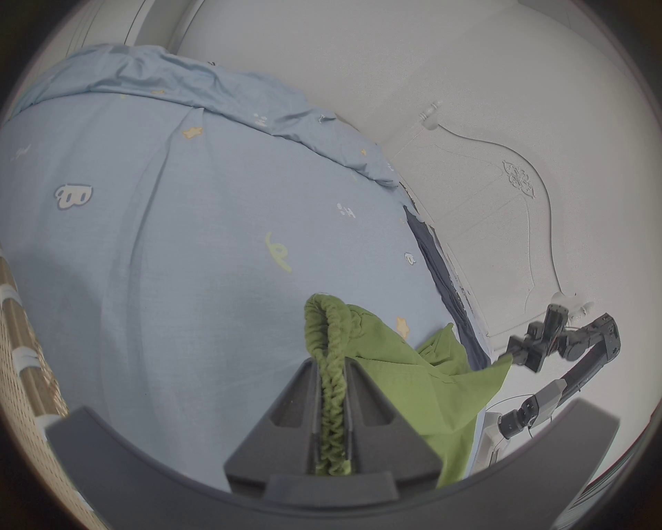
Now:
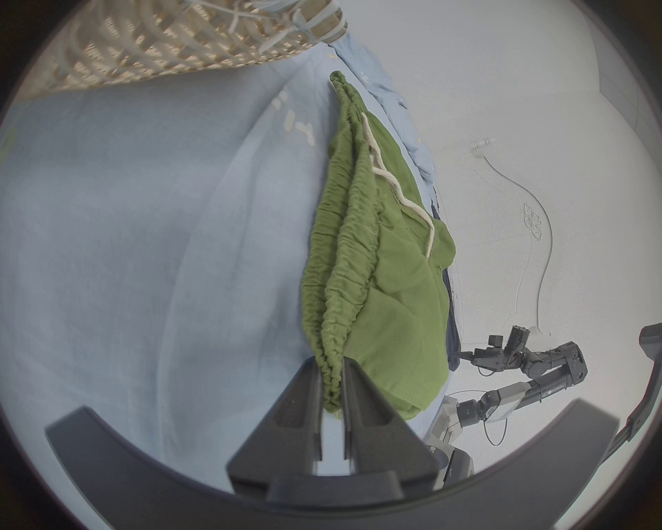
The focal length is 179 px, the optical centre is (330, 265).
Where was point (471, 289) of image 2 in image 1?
[480, 279]
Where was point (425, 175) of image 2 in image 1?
[387, 183]
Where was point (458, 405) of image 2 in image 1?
[500, 421]
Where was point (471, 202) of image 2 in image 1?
[446, 182]
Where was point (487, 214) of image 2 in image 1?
[468, 190]
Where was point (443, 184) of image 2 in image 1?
[408, 174]
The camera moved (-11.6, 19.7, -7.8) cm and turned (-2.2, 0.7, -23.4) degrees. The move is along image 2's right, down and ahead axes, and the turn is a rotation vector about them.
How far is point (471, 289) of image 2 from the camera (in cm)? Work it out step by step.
Match in image 1: (480, 279)
Lens distortion: too large to triangulate
Depth ≈ 81.0 cm
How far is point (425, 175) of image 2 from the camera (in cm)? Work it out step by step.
Match in image 1: (387, 183)
Lens distortion: too large to triangulate
Depth ≈ 75.2 cm
